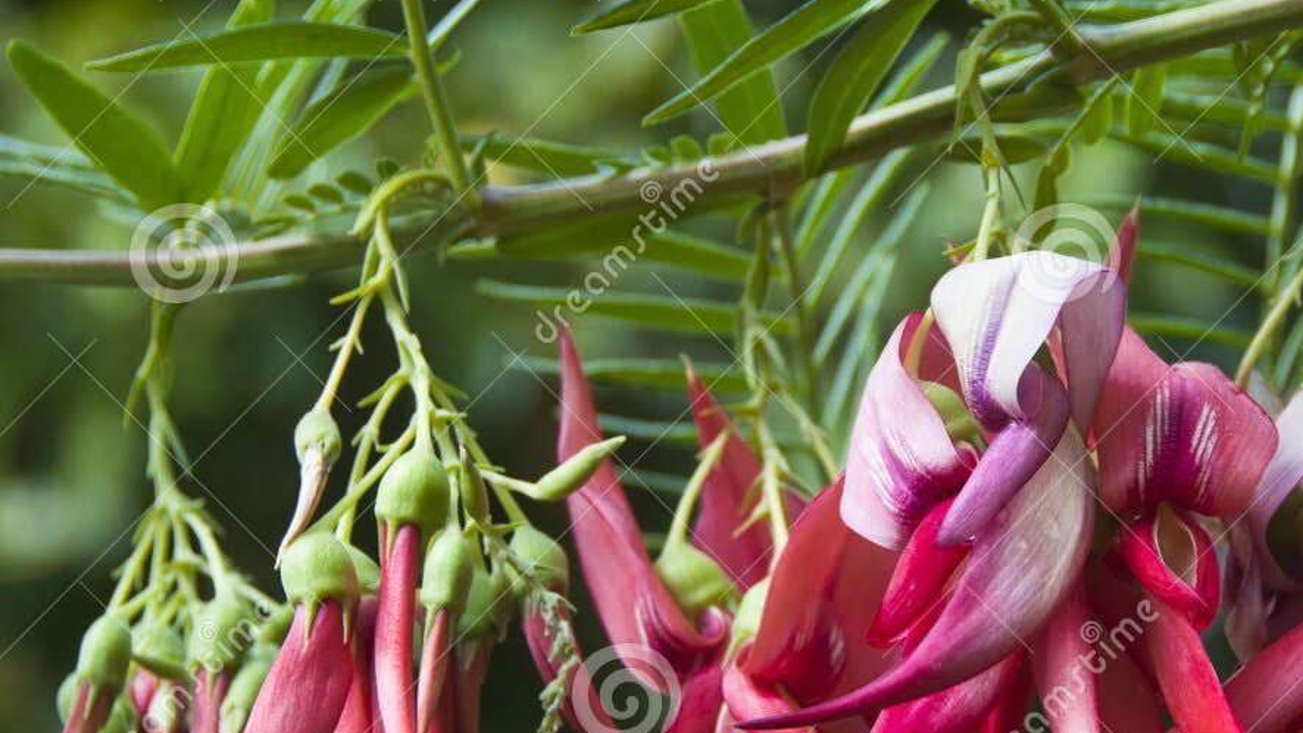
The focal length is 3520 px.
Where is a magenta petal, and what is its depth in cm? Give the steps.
Location: (989, 593)
Endpoints: (749, 724), (1090, 492)
Apparent size = √((1090 − 749)² + (724 − 492)²) = 412 px
Physical size ≈ 2.7 cm
Depth = focal length × physical size / apparent size = 3520 × 2.7 / 412 = 23.1 cm
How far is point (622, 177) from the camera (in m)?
0.279
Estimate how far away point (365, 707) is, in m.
0.251
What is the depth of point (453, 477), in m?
0.256
